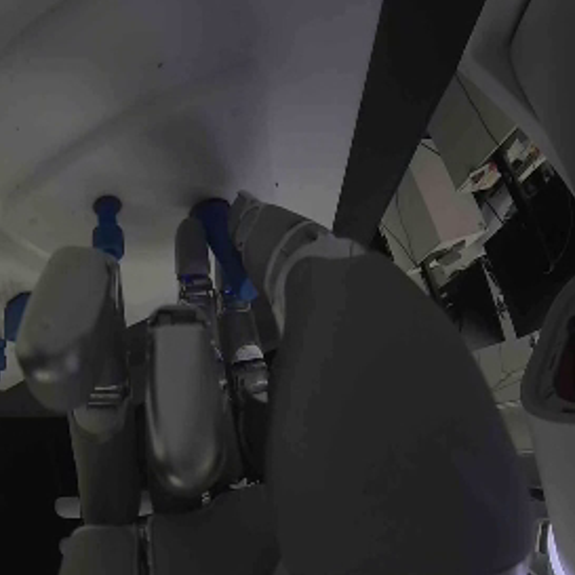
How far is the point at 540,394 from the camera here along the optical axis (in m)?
0.144

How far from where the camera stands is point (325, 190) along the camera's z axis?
186 millimetres

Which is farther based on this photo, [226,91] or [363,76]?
[363,76]

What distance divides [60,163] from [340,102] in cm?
12.1

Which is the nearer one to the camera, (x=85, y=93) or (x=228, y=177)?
(x=85, y=93)

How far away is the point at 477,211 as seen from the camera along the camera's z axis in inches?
58.67

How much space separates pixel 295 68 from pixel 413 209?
149.5 cm

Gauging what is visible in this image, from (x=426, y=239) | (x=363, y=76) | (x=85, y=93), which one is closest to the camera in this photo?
(x=85, y=93)

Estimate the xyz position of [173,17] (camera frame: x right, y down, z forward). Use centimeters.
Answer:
(-3.4, -6.5, 6.8)

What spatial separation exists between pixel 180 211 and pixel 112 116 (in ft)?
0.177

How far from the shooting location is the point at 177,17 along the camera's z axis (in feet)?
0.225

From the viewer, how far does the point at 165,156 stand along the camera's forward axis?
10.3cm

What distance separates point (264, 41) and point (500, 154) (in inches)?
41.83

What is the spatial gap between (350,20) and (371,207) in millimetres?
160

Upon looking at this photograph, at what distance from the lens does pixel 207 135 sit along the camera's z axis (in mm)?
104

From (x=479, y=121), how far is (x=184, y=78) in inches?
41.38

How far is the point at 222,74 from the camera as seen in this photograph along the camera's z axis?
9.1cm

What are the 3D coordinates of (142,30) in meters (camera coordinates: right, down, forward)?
(-0.043, -0.062, 0.066)

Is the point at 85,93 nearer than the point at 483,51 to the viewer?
Yes

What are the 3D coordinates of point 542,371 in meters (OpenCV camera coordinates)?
(0.190, 0.046, 0.157)

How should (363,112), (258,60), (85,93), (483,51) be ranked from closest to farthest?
(85,93) < (258,60) < (363,112) < (483,51)

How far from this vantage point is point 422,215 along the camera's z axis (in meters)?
1.380

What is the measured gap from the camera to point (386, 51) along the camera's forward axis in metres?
0.108
